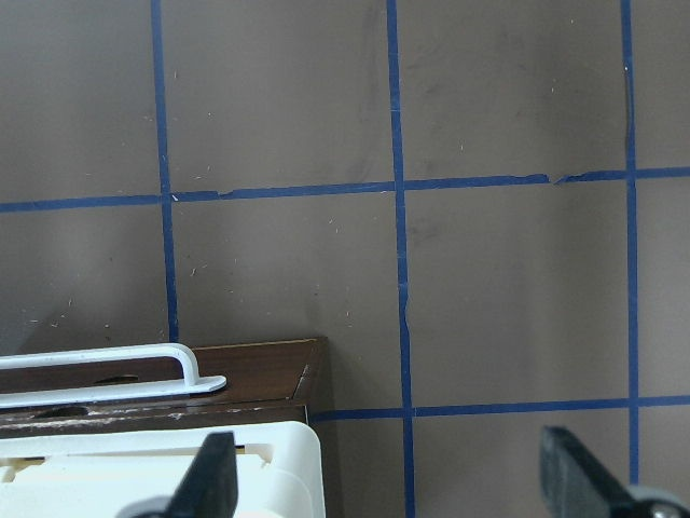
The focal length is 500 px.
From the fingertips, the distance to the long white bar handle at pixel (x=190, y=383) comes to 9.4 in.
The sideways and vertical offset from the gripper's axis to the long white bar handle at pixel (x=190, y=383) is 5.0 in left and 2.0 in down.
